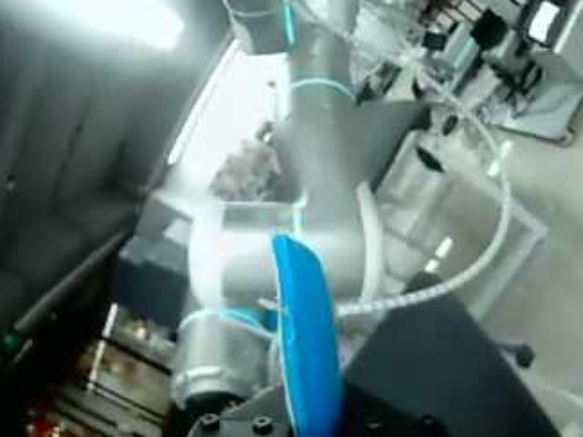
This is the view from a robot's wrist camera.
sensor-to-spot at pixel x=299, y=220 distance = 32cm
the insole at pixel x=306, y=403 range from camera = 8cm
closer: the spot at pixel x=197, y=195 or the spot at pixel x=535, y=108 = the spot at pixel x=535, y=108
estimated 3D distance, the insole at pixel x=306, y=403 to the spot at pixel x=461, y=229 = 200cm
